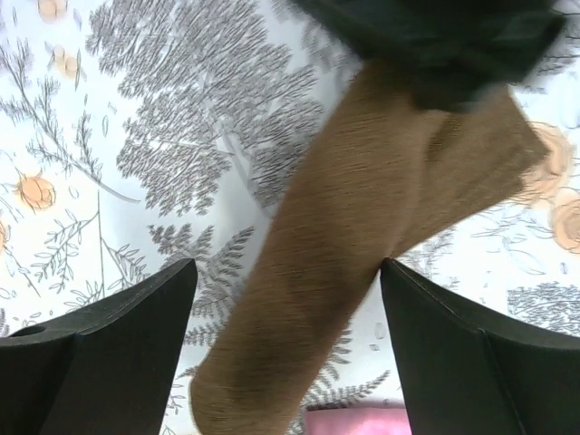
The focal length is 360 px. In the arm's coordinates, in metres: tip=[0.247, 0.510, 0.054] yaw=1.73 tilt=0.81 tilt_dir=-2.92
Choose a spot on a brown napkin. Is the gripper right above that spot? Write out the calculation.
Brown napkin: at (391, 172)
Spot straight below the gripper: (287, 267)
Error right in the image ~ 0.041 m
Error up in the image ~ 0.039 m
Image right, in the arm's axes = (cos(yaw), sin(yaw)) = (cos(1.73), sin(1.73)) = (-0.159, 0.987)
Image up, in the arm's axes = (-sin(yaw), cos(yaw)) = (-0.987, -0.159)
Move = error right * image right + error up * image up = 0.041 * (-0.159, 0.987) + 0.039 * (-0.987, -0.159) = (-0.045, 0.034) m
Target = tip + move = (0.247, 0.510) + (-0.045, 0.034) = (0.202, 0.544) m
Distance to move = sqrt((-0.045)**2 + 0.034**2) = 0.056 m
Lined up (within 0.02 m)? 0.056 >= 0.02, so no
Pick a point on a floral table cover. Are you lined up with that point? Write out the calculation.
Floral table cover: at (159, 120)
Spot straight below the gripper: (287, 267)
Error right in the image ~ -0.066 m
Error up in the image ~ 0.067 m
Image right, in the arm's axes = (cos(yaw), sin(yaw)) = (cos(1.73), sin(1.73)) = (-0.159, 0.987)
Image up, in the arm's axes = (-sin(yaw), cos(yaw)) = (-0.987, -0.159)
Move = error right * image right + error up * image up = -0.066 * (-0.159, 0.987) + 0.067 * (-0.987, -0.159) = (-0.056, -0.076) m
Target = tip + move = (0.247, 0.510) + (-0.056, -0.076) = (0.191, 0.434) m
Distance to move = sqrt((-0.056)**2 + (-0.076)**2) = 0.094 m
Lined up (within 0.02 m)? 0.094 >= 0.02, so no
